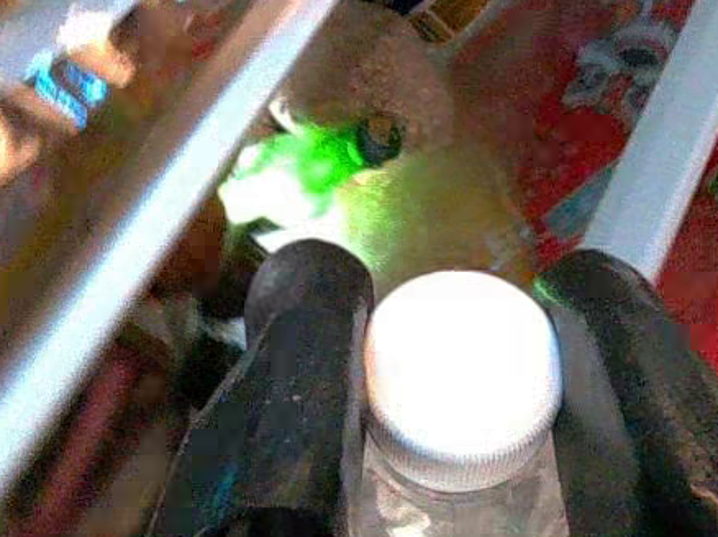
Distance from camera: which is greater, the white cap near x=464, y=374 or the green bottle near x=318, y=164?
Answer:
The green bottle.
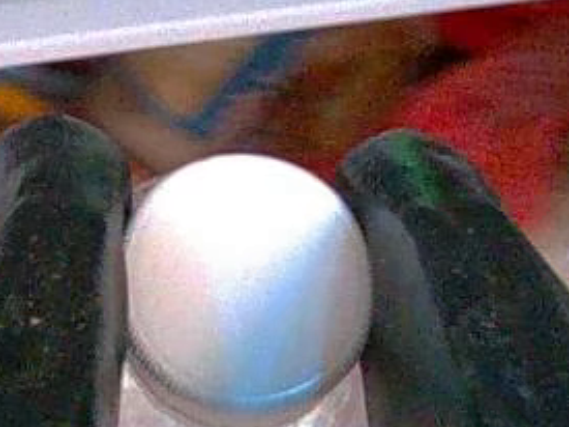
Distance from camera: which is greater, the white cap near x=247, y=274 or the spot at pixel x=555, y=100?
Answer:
The spot at pixel x=555, y=100.
